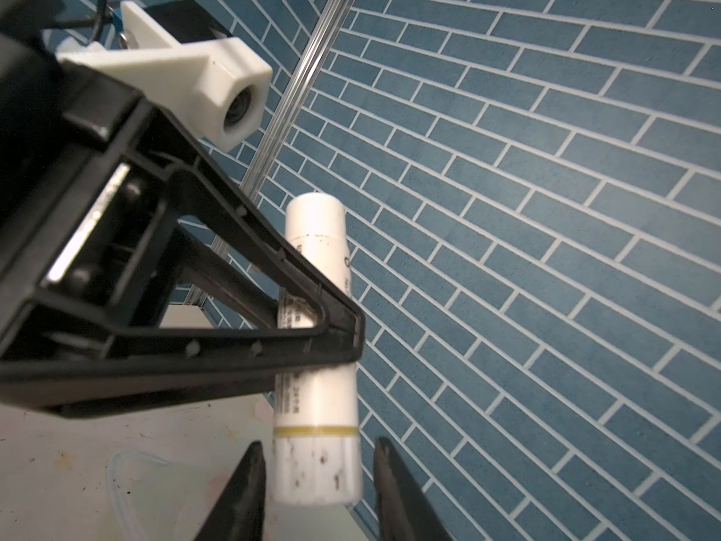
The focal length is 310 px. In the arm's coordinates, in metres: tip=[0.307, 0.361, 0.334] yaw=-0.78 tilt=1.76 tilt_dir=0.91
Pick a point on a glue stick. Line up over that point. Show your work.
Glue stick: pixel (317, 402)
Spot straight below the gripper: (311, 455)
Error right in the picture ≈ -0.010 m
Error up in the picture ≈ -0.007 m (measured in the arm's xy plane; from this camera angle, the point appears above the landing spot)
Picture right, in the arm's axes = (cos(yaw), sin(yaw)) = (cos(-0.78), sin(-0.78)) = (0.711, -0.703)
Picture up, in the arm's axes = (-sin(yaw), cos(yaw)) = (0.703, 0.711)
Move = error right × picture right + error up × picture up = -0.010 × (0.711, -0.703) + (-0.007) × (0.703, 0.711) = (-0.012, 0.002) m
Goal = tip + move = (0.307, 0.361) + (-0.012, 0.002) = (0.295, 0.363) m
Length of the move = √((-0.012)² + 0.002²) = 0.012 m
Lined up already (within 0.02 m)? 0.012 < 0.02, so yes
